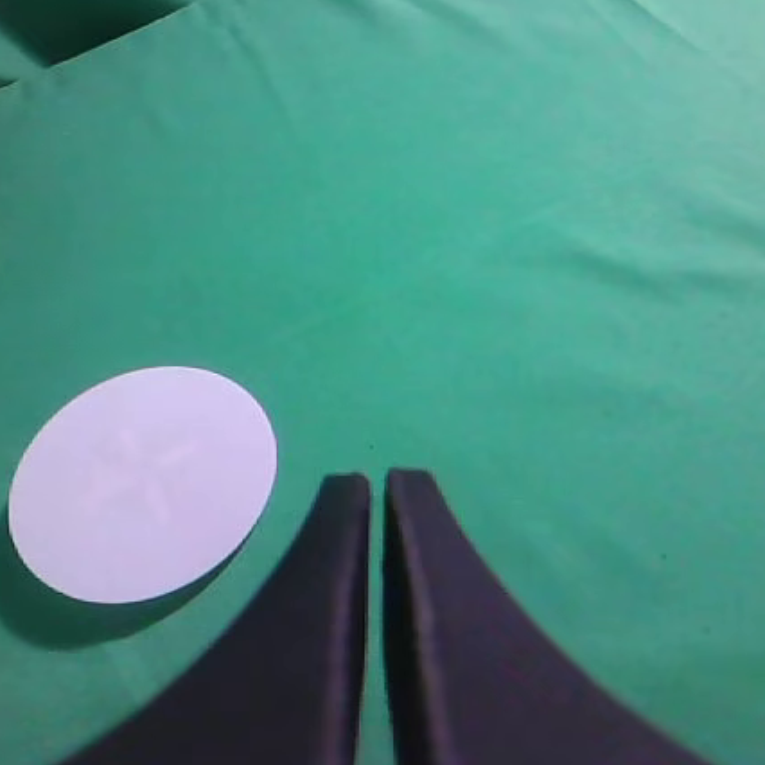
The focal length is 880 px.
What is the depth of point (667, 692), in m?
0.293
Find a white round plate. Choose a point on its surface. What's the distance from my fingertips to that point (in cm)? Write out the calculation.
Where the fingertips would meet: pixel (381, 540), depth ≈ 12.0 cm
White round plate: pixel (144, 482), depth ≈ 39.1 cm
Ahead = object depth - fingertip depth = 39.1 - 12.0 = 27.1 cm
Right of the fingertips ≈ -10.0 cm
Down from the fingertips ≈ 4.5 cm
Straight-line distance = √(ahead² + right² + down²) = √(27.1² + (-10.0)² + 4.5²) = 29.2 cm
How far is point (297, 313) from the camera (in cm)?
44.6
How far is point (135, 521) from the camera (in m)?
0.378
